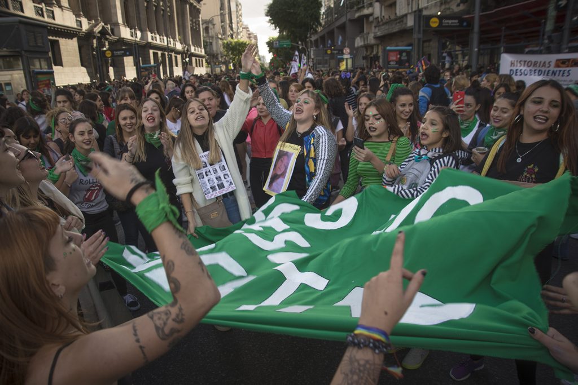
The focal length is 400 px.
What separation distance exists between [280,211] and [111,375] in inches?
92.8

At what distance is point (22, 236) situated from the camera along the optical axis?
1384mm

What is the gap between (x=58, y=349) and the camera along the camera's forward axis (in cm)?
134

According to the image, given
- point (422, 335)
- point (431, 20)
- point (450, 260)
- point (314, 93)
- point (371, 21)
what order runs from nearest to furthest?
point (422, 335) < point (450, 260) < point (314, 93) < point (431, 20) < point (371, 21)

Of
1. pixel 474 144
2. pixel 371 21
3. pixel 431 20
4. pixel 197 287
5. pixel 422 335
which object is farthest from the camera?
pixel 371 21

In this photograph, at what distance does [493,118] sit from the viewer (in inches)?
177

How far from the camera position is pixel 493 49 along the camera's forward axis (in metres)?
22.2

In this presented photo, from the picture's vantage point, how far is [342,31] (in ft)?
193

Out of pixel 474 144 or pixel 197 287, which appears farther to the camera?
pixel 474 144

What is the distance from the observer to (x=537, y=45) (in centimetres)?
1590

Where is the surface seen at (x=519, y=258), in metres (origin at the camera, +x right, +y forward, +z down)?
(1.15, 1.99, 0.33)

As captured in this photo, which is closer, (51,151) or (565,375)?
(565,375)

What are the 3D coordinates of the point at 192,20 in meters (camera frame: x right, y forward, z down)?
(-18.38, 75.62, -32.79)

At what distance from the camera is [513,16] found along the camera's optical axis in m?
16.1

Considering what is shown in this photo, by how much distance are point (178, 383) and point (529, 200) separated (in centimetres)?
269

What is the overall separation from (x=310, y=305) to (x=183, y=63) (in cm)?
6700

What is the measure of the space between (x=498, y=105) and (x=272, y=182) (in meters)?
2.67

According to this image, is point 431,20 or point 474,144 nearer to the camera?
point 474,144

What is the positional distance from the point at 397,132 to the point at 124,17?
1675 inches

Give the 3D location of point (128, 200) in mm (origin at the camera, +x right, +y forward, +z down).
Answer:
(-485, 1204, 26)

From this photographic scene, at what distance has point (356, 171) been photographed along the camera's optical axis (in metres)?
4.04

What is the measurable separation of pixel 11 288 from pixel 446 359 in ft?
9.74

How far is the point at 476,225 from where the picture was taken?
2.05 metres
